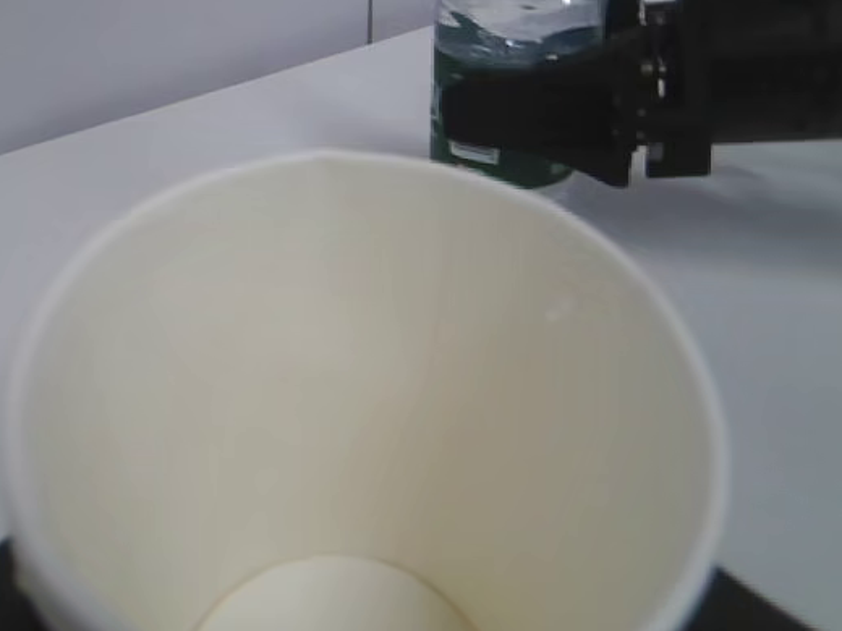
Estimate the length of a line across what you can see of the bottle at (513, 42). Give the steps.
True size ~ 5.4 cm
Opposite edges: (435, 31), (572, 52)
Size in the image = sqrt((572 - 435)**2 + (52 - 31)**2) = 139 px
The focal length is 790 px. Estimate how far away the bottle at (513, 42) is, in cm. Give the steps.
Distance = focal length * true size / size in the image = 790 * 5.4 / 139 = 30.7 cm
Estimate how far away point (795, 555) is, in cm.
22.3
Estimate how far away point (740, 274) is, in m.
0.326
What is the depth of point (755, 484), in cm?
24.3
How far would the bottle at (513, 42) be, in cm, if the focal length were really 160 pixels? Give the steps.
Distance = focal length * true size / size in the image = 160 * 5.4 / 139 = 6.2 cm
